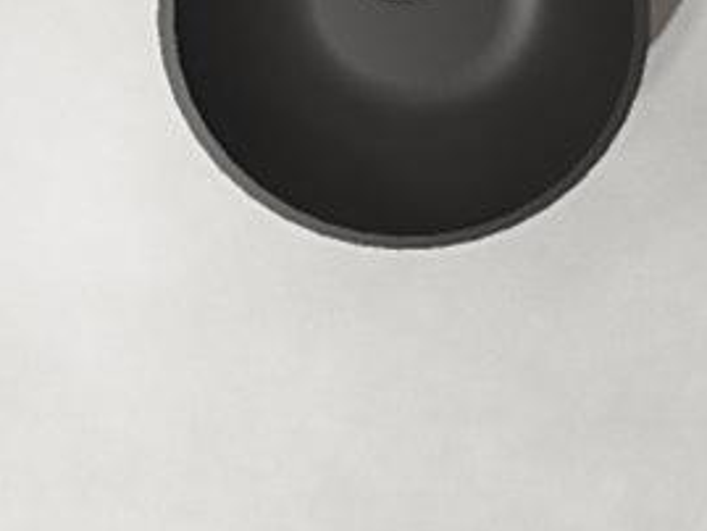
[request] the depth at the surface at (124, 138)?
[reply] The depth is 32.9 cm.
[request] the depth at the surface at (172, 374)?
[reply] The depth is 35.8 cm.
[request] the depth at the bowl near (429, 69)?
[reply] The depth is 31.3 cm.
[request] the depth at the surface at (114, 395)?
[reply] The depth is 36.2 cm.
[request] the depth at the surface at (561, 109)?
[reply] The depth is 30.4 cm.
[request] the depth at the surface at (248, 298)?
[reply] The depth is 34.7 cm.
